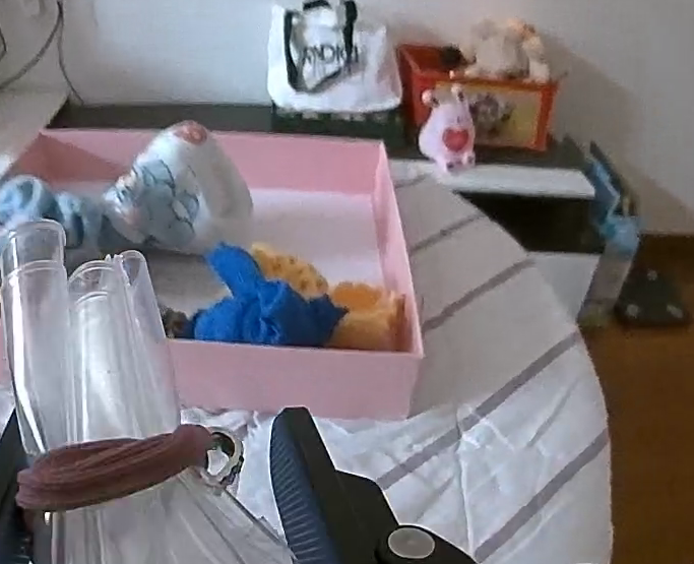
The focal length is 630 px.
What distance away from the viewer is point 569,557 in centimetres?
29.3

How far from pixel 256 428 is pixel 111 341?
0.801 ft

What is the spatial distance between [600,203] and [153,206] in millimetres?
1380

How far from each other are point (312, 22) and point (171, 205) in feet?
3.634

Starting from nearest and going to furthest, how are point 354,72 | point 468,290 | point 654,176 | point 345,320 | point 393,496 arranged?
point 393,496 → point 345,320 → point 468,290 → point 354,72 → point 654,176

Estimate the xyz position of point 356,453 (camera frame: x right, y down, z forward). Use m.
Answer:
(0.008, 0.091, 0.329)

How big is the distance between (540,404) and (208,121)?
123.5 cm

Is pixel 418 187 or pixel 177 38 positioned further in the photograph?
pixel 177 38

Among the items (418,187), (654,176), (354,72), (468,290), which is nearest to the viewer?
(468,290)

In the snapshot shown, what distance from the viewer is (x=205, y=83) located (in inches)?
59.80

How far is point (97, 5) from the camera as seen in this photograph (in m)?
1.353

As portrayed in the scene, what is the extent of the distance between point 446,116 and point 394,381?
110.8 centimetres

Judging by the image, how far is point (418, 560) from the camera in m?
0.080

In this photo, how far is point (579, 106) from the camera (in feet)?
5.534

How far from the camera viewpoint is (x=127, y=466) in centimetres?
8.9

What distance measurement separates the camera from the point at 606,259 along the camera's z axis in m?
1.532

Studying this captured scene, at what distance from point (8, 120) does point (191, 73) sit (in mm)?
480

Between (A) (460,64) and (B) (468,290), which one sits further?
(A) (460,64)

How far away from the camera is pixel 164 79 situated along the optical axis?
1.498m

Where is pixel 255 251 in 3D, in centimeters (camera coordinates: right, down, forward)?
(-5.6, -1.9, 37.9)

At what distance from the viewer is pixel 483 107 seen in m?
1.417

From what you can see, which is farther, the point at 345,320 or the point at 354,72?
the point at 354,72

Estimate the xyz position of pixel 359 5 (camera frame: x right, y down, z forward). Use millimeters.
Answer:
(62, -675, 1456)
